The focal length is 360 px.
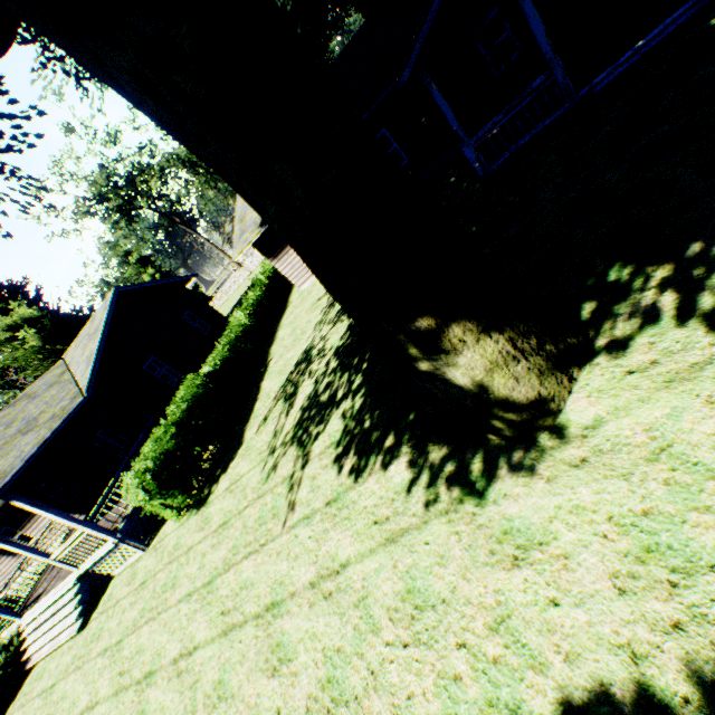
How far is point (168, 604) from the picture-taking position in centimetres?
868

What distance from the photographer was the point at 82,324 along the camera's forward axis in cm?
2845

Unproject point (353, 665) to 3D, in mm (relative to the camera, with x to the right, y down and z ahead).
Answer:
(-48, 3787, 4398)

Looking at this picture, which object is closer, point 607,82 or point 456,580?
point 456,580

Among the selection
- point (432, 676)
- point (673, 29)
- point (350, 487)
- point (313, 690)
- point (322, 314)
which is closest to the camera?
point (432, 676)

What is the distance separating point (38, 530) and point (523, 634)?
82.8 ft

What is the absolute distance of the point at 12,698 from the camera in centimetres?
1255

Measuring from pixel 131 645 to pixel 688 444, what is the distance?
1198 cm

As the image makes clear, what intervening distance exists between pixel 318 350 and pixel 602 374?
8.74m

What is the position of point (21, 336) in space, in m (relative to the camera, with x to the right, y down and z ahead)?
(-22.89, -1.41, 24.38)

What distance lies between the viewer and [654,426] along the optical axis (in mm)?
3666

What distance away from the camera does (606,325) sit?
4.78 m

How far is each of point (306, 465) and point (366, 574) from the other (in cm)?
330

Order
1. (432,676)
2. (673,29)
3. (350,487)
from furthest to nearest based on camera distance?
(673,29)
(350,487)
(432,676)

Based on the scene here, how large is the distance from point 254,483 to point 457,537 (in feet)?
21.0

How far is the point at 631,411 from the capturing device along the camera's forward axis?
3.90 m

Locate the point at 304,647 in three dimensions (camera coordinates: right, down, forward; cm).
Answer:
(-75, 412, 508)

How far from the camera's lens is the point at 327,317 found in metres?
13.4

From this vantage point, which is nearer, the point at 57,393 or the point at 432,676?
the point at 432,676

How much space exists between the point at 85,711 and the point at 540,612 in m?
11.2

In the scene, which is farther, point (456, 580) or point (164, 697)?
point (164, 697)

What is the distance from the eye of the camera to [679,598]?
2.82 m

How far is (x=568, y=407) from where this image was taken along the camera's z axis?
4457 mm
